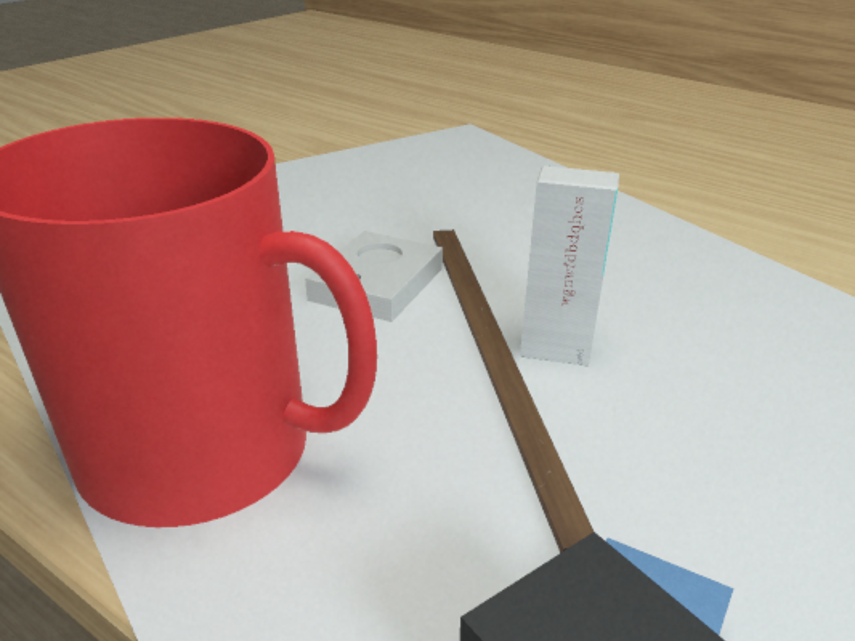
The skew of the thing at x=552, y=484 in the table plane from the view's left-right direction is 80 degrees.
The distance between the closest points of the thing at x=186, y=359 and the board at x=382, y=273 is 74 millimeters.
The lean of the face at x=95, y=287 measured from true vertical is 0 degrees.
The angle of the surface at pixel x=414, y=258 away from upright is 89 degrees.
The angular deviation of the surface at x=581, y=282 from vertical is 0 degrees.
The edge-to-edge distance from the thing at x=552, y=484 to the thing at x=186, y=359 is 71 millimeters.
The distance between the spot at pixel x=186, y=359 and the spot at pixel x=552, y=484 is 140 millimeters.
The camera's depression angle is 32 degrees.
